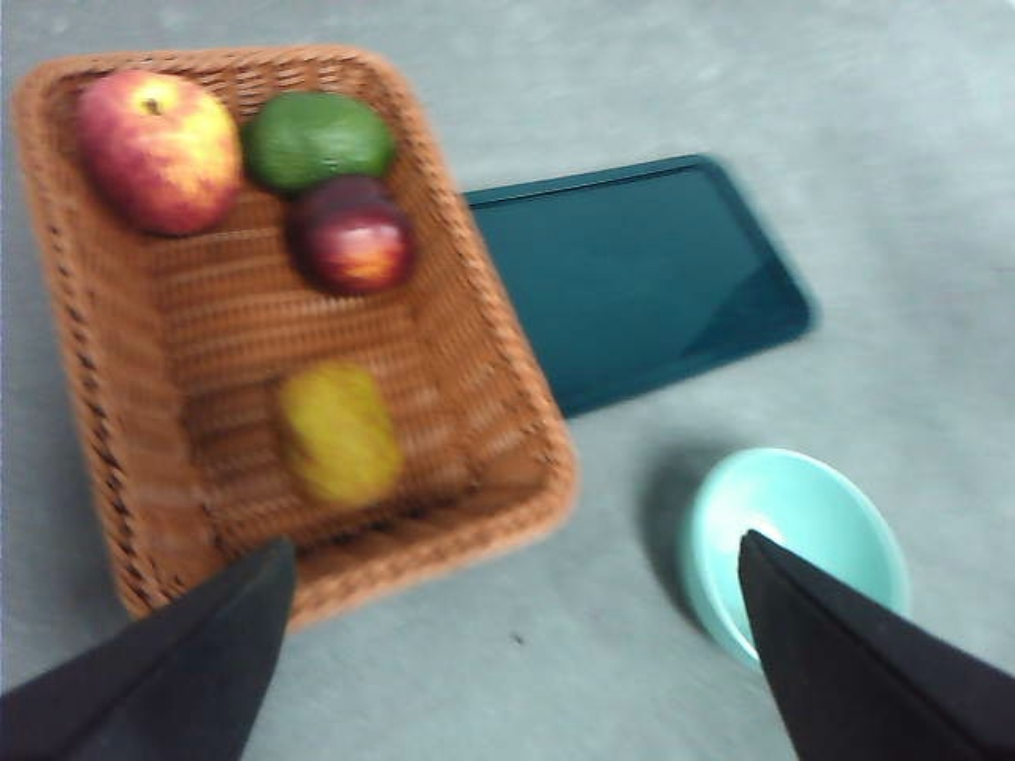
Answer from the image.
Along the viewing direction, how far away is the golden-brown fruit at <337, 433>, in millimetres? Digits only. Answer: 320
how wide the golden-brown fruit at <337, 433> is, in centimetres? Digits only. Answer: 5
